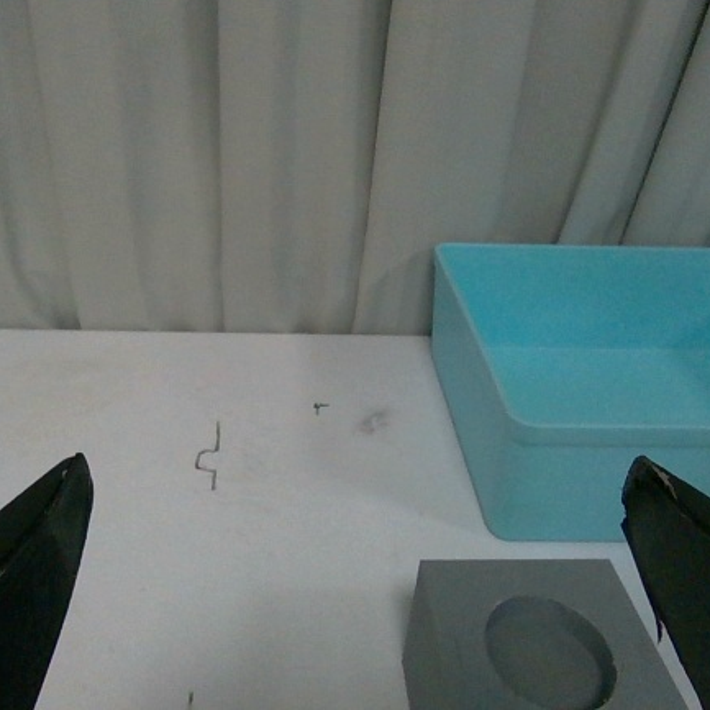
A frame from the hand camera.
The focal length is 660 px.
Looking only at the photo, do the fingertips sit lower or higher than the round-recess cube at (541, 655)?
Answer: Higher.
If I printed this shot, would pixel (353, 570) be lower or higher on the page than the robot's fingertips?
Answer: Lower.
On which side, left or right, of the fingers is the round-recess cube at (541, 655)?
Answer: Right.
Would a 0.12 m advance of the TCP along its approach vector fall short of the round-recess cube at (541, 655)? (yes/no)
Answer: No.
